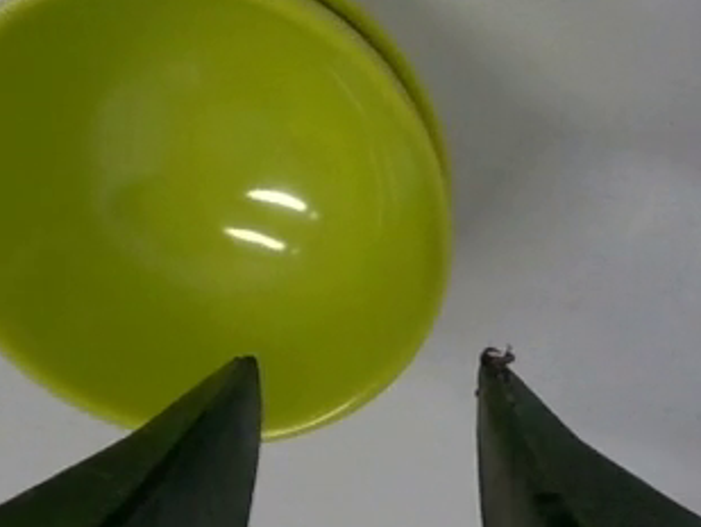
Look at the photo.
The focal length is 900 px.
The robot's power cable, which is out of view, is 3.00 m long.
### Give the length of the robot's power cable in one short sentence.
The robot's power cable is 3.00 m long.

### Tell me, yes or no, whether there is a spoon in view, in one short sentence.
No, there is no spoon in view.

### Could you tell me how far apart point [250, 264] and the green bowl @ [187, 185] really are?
Around 0.026 m, point to point.

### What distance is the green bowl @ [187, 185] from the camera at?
Approximately 0.232 m.

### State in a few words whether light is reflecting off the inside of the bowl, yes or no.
Yes, light is reflecting there.

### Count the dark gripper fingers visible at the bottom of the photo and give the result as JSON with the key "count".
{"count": 2}

